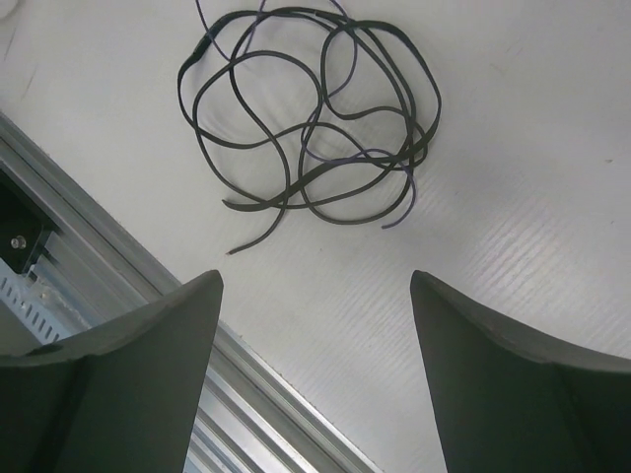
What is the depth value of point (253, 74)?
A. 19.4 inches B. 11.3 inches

B. 11.3 inches

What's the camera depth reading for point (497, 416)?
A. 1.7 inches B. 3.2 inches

B. 3.2 inches

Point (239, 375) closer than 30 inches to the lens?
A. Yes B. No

A. Yes

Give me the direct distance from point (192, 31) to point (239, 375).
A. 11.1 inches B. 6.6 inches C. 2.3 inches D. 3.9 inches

A. 11.1 inches

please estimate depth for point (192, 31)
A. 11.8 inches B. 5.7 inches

A. 11.8 inches

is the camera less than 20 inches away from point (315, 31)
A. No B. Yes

B. Yes

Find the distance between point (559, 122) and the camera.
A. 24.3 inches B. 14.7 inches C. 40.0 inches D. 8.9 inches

D. 8.9 inches

